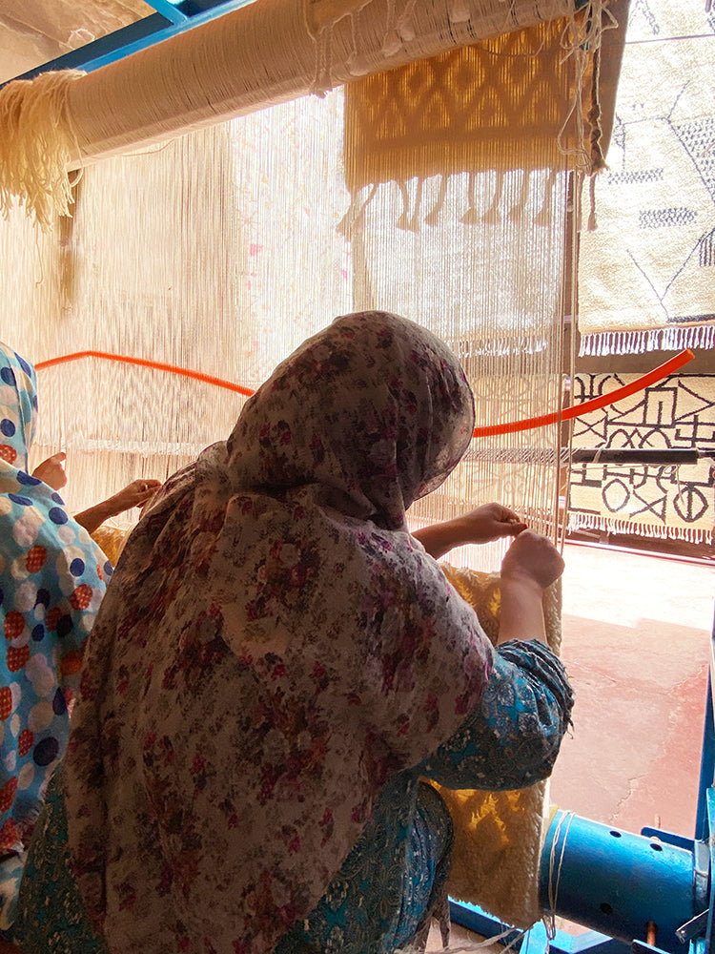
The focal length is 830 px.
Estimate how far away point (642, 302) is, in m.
1.555
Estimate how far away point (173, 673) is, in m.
0.886
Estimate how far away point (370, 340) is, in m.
0.904
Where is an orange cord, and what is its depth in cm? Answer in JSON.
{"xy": [493, 429], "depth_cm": 143.1}
